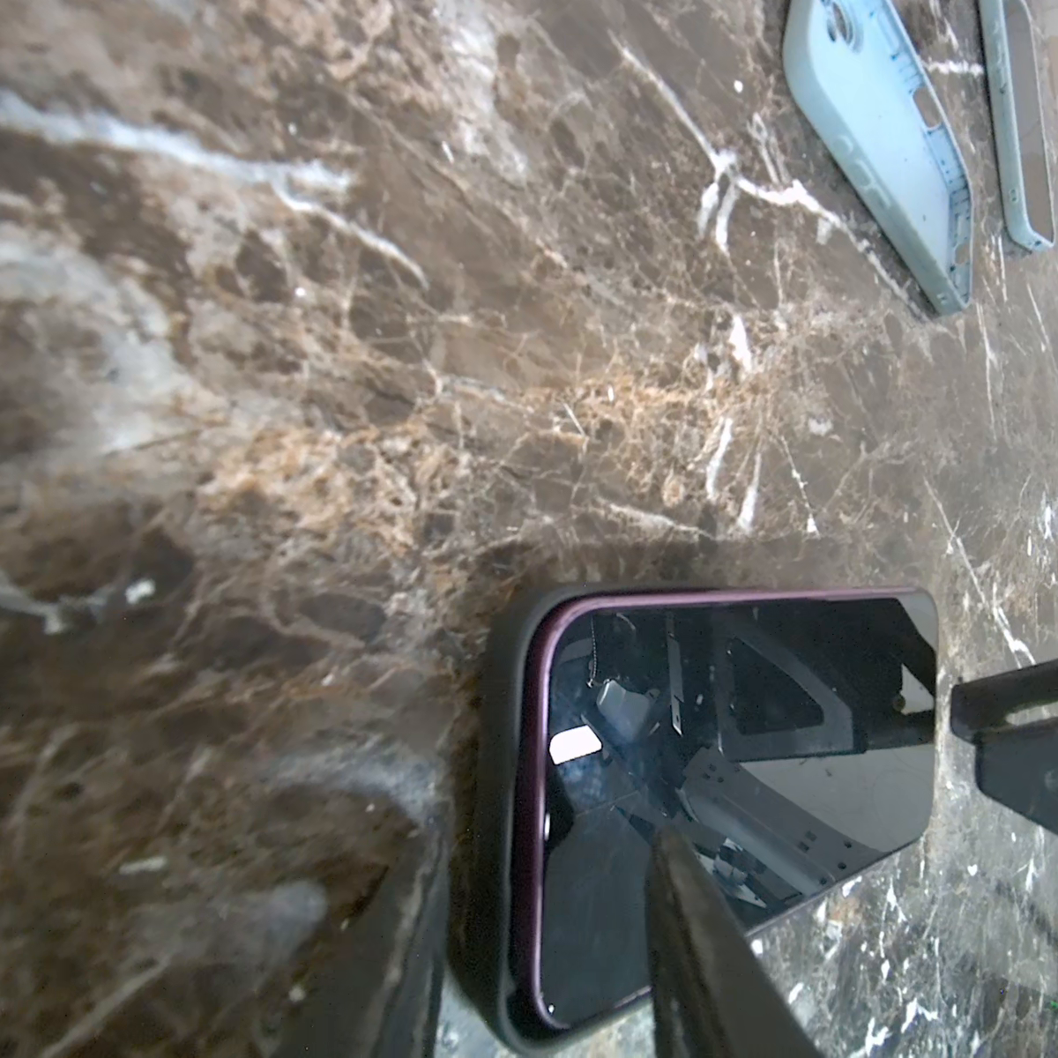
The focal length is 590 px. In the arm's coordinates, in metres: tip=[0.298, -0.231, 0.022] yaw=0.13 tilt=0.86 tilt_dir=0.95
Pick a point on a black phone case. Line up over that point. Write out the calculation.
Black phone case: pixel (498, 805)
Going straight down, the gripper lands at: (525, 864)
Gap right in the image ≈ -0.002 m
Gap up in the image ≈ 0.007 m
Image right, in the arm's axes = (cos(yaw), sin(yaw)) = (cos(0.13), sin(0.13)) = (0.992, 0.130)
Image up, in the arm's axes = (-sin(yaw), cos(yaw)) = (-0.130, 0.992)
Move = gap right * image right + gap up * image up = -0.002 * (0.992, 0.130) + 0.007 * (-0.130, 0.992) = (-0.003, 0.007) m
Target = tip + move = (0.298, -0.231) + (-0.003, 0.007) = (0.295, -0.224) m
Length of the move = sqrt((-0.003)^2 + 0.007^2) = 0.008 m
Lined up before the move (within 0.02 m)? 0.008 < 0.02, so yes
